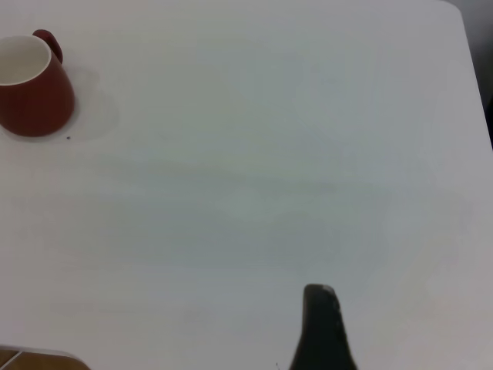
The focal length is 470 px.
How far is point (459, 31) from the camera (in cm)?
67.6
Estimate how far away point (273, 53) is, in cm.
64.5
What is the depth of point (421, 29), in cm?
67.6
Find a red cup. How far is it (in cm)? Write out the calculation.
Pixel: (36, 92)
Endpoints: (37, 30), (37, 136)
Size in pixels = 136 - 30 = 106 px
Physical size ≈ 12.3 cm
Depth = focal length × physical size / size in pixels = 470 × 12.3 / 106 = 54.5 cm
